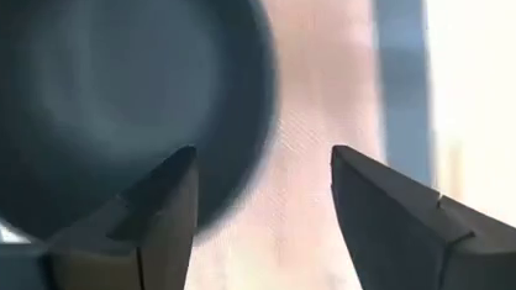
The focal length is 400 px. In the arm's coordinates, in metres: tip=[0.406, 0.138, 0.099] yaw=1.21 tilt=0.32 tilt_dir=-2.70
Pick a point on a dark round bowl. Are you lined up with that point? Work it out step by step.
Dark round bowl: pixel (95, 64)
Spot straight below the gripper: (298, 109)
Gap right in the picture: about -0.103 m
Gap up in the picture: about 0.024 m
Picture right, in the arm's axes = (cos(yaw), sin(yaw)) = (cos(1.21), sin(1.21)) = (0.353, 0.936)
Picture up, in the arm's axes = (-sin(yaw), cos(yaw)) = (-0.936, 0.353)
Move = gap right * picture right + gap up * picture up = -0.103 * (0.353, 0.936) + 0.024 * (-0.936, 0.353) = (-0.059, -0.088) m
New position = tip + move = (0.406, 0.138) + (-0.059, -0.088) = (0.347, 0.050) m
Distance to move = sqrt((-0.059)^2 + (-0.088)^2) = 0.106 m
Lined up (within 0.02 m)? 0.106 >= 0.02, so no
